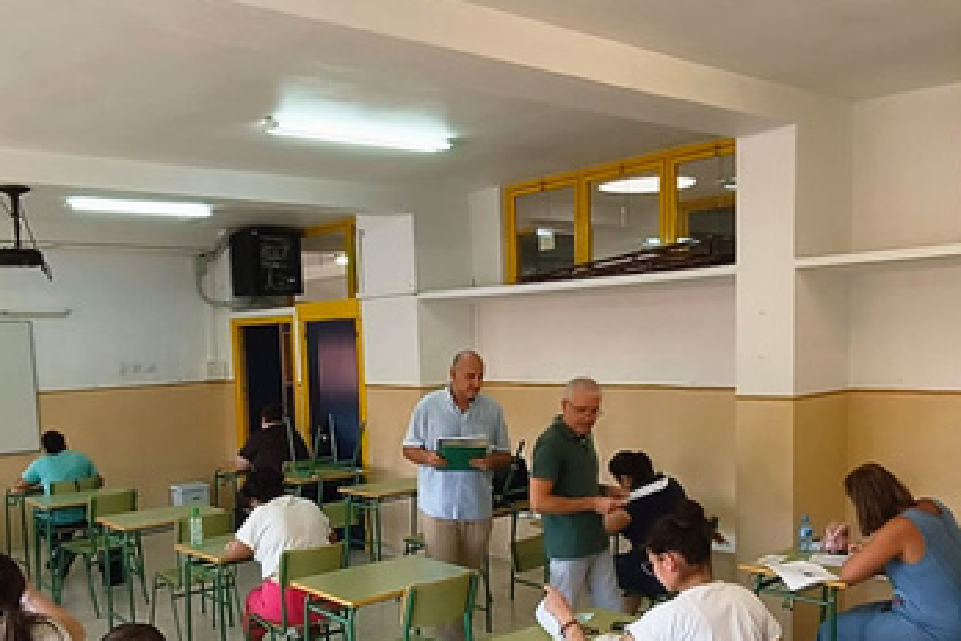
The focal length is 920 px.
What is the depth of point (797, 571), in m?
3.789
